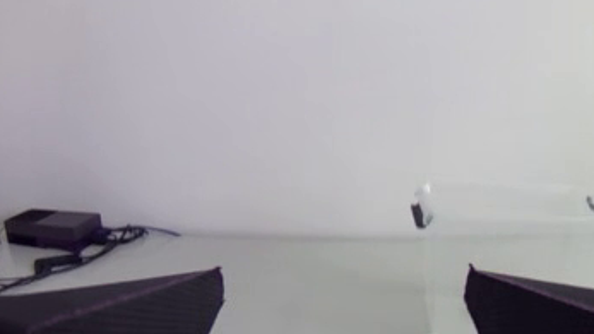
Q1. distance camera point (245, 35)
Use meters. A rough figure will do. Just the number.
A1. 0.78

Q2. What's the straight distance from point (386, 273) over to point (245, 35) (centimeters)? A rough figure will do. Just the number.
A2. 55

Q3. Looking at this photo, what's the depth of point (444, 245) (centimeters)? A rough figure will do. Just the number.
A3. 39

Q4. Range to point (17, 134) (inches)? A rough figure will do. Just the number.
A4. 34

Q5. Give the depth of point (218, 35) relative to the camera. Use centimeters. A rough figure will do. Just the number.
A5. 78

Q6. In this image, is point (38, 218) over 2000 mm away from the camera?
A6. no

